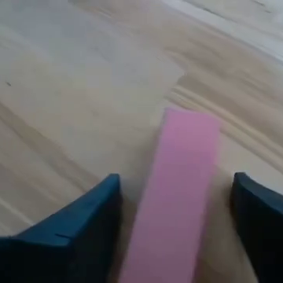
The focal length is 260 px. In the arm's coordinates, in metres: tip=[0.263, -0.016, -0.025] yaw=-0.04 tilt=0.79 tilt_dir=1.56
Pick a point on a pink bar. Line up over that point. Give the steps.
Pink bar: pixel (178, 188)
Where the gripper would land: (179, 185)
Offset right in the image ~ -0.002 m
Offset up in the image ~ -0.005 m
Image right, in the arm's axes = (cos(yaw), sin(yaw)) = (cos(-0.04), sin(-0.04)) = (0.999, -0.040)
Image up, in the arm's axes = (-sin(yaw), cos(yaw)) = (0.040, 0.999)
Move = offset right * image right + offset up * image up = -0.002 * (0.999, -0.040) + (-0.005) * (0.040, 0.999) = (-0.002, -0.005) m
New position = tip + move = (0.263, -0.016) + (-0.002, -0.005) = (0.261, -0.021) m
Length of the move = sqrt((-0.002)**2 + (-0.005)**2) = 0.005 m
Lined up before the move (within 0.02 m)? 0.005 < 0.02, so yes
